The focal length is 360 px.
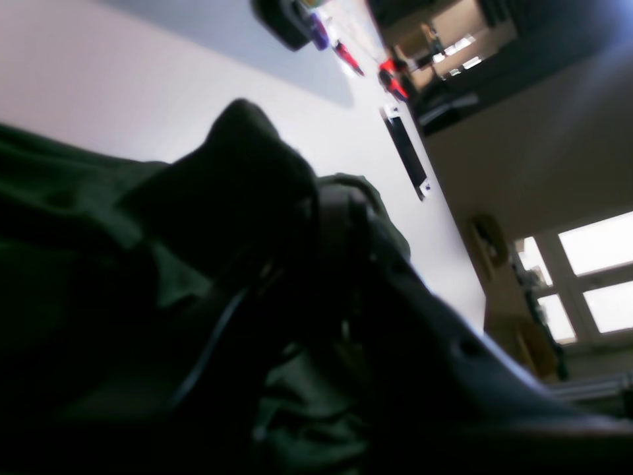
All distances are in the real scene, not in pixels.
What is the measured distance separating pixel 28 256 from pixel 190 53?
209 millimetres

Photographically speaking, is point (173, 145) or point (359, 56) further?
point (359, 56)

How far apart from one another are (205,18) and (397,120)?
1.827 feet

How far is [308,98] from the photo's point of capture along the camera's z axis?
0.449m

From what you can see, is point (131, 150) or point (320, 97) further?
point (320, 97)

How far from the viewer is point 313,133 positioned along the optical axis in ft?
1.393

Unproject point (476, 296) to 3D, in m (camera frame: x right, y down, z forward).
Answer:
(0.388, 0.143, 0.855)

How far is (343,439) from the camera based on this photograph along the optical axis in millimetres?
258

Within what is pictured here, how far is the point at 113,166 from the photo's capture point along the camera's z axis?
199 millimetres

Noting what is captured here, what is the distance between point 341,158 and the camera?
46.8cm

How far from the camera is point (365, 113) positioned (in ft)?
2.058

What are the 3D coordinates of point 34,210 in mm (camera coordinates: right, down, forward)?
(-117, -11, 151)

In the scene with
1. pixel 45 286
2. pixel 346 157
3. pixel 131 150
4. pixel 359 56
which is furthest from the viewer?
pixel 359 56

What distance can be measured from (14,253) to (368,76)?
0.710 metres

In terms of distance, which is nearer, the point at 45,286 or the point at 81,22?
the point at 45,286

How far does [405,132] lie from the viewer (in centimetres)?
81.7

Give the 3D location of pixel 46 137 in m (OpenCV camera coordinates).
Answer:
(-0.130, -0.048, 0.176)

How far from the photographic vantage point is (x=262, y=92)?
0.359m

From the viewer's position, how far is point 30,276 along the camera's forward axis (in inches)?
5.77

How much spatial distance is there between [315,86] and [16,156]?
381 millimetres

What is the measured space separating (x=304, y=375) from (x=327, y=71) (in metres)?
0.450

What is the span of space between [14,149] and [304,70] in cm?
37.4

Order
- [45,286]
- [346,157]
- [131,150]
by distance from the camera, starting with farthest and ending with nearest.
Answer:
[346,157] > [131,150] > [45,286]
